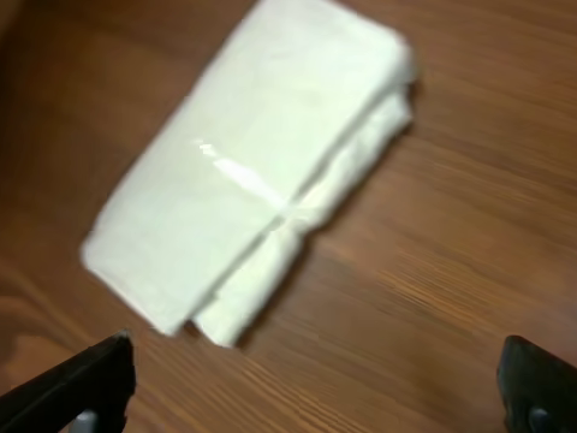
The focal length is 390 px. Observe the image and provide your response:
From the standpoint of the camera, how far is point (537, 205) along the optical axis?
1.081 ft

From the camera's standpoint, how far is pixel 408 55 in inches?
13.07

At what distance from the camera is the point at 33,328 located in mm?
434

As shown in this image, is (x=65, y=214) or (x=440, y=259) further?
(x=65, y=214)

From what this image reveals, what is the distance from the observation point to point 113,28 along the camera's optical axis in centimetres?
46.4

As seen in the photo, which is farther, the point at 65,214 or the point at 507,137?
the point at 65,214

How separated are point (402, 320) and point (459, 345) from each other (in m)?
0.054

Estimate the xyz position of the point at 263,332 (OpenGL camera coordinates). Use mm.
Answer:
(-23, -110, -373)

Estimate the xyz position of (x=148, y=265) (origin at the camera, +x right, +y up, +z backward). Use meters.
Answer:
(-0.128, -0.045, -0.369)

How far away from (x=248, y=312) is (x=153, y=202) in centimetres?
13.6

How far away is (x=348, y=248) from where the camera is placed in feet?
1.200

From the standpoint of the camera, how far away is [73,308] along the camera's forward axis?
0.426m

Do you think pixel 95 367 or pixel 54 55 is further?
pixel 54 55

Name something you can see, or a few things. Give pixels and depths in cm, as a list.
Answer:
- folded white cloth (253, 170): 35.1 cm

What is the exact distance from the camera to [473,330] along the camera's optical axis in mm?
329

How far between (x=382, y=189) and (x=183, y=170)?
0.188 metres

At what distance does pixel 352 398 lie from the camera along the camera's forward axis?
34.6 centimetres

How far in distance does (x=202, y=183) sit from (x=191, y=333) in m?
0.149
